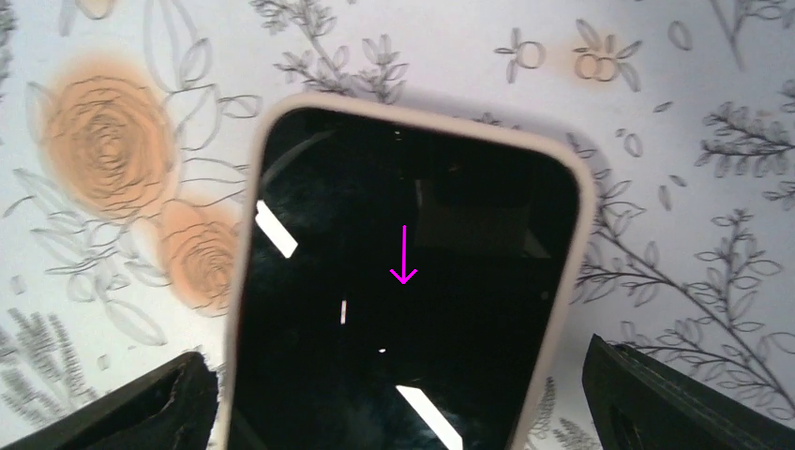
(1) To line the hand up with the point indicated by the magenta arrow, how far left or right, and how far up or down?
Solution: 1 millimetre left; 18 millimetres up
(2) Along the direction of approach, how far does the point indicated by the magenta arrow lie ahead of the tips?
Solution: 11 millimetres
